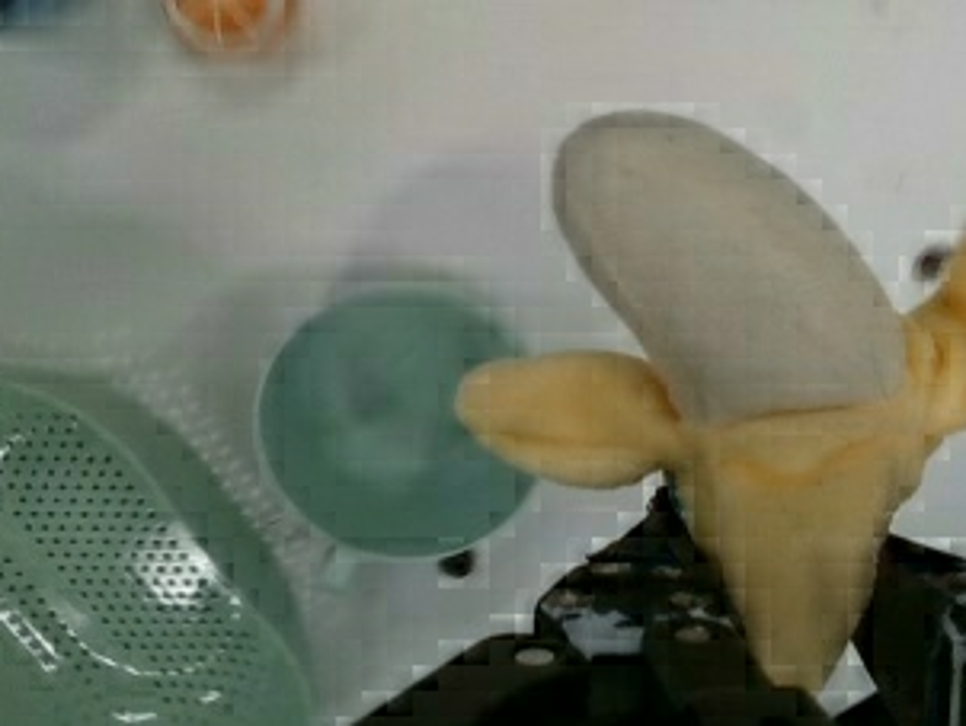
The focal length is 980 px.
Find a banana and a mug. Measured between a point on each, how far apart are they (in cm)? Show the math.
Banana: at (769, 433), depth ~ 16.4 cm
Mug: at (379, 423), depth ~ 44.6 cm
Gap across the image ~ 12.0 cm
Depth gap = 44.6 - 16.4 = 28.2 cm
Straight-line distance = sqrt(gap across the image**2 + depth gap**2) = sqrt(12.0**2 + 28.2**2) = 30.6 cm
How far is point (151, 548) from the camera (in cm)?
42.5
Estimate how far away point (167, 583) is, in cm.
42.4
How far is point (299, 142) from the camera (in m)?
0.442
